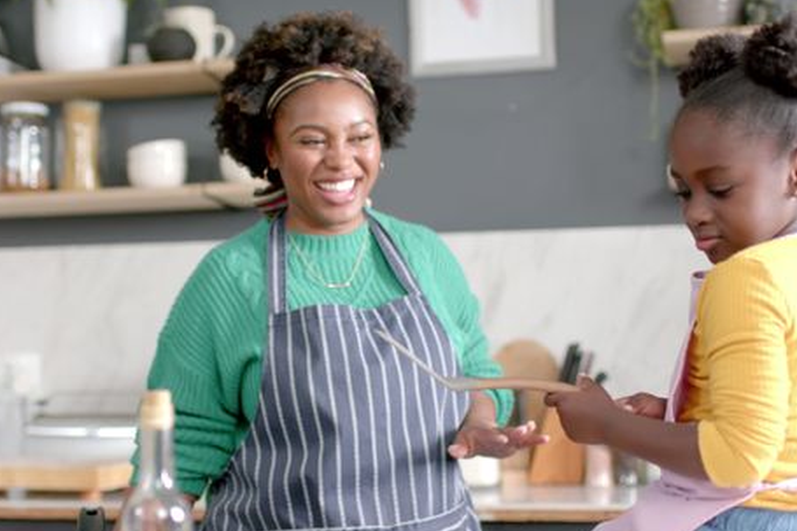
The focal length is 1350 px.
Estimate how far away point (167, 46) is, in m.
3.342
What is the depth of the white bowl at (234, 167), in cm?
332.6
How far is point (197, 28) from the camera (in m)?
3.393
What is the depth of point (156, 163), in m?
3.363
